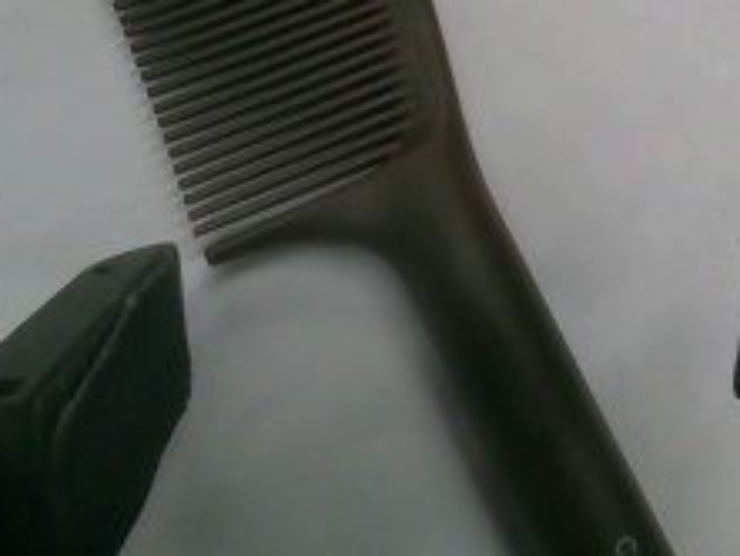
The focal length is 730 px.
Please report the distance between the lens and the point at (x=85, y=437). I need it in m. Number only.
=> 0.069
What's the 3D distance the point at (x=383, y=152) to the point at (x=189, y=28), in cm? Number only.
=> 3.9
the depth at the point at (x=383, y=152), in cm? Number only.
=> 12.0
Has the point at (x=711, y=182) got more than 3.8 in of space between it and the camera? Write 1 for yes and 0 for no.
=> 1
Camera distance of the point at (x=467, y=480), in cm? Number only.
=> 12.2
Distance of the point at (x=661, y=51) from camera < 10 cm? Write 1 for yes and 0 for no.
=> 0
